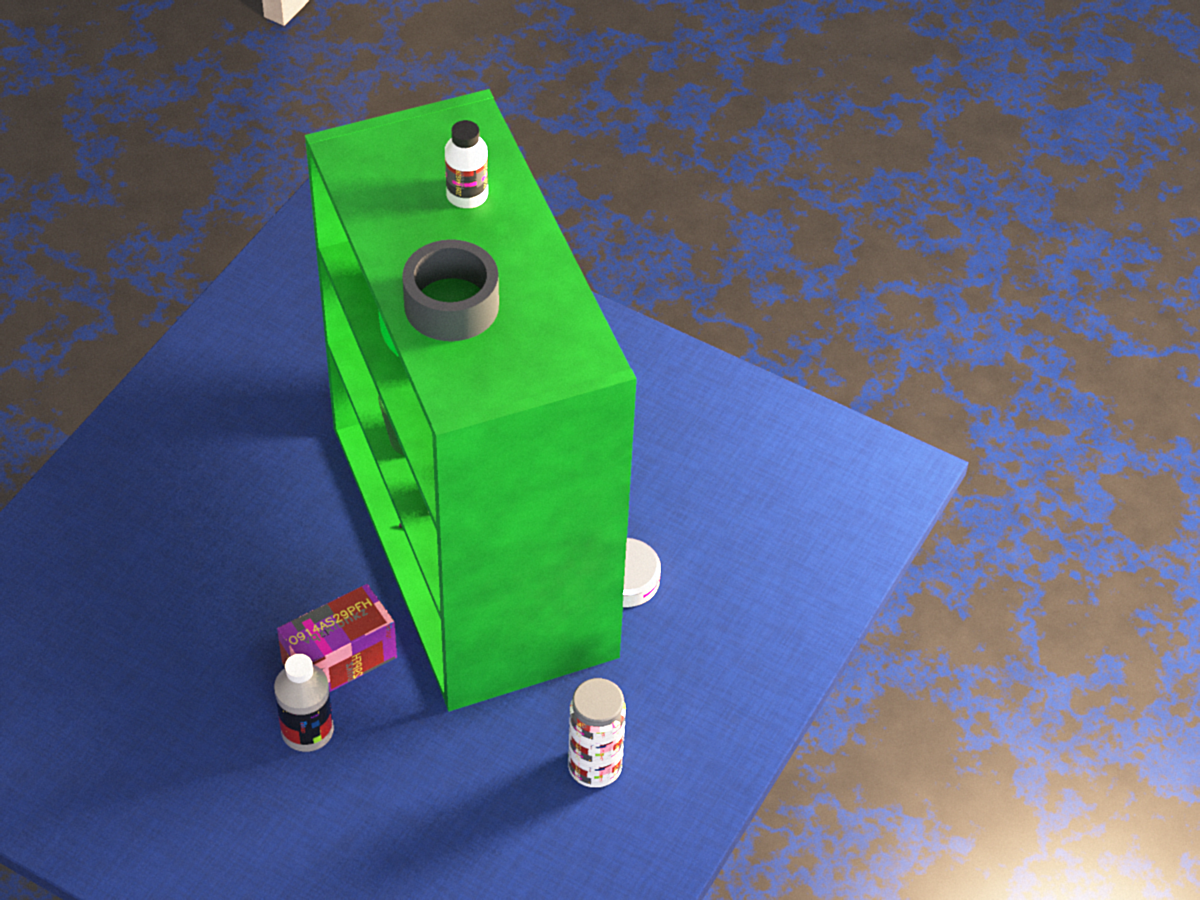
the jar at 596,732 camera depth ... 2.71 metres
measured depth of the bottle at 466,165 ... 2.59 metres
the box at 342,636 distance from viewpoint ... 2.84 metres
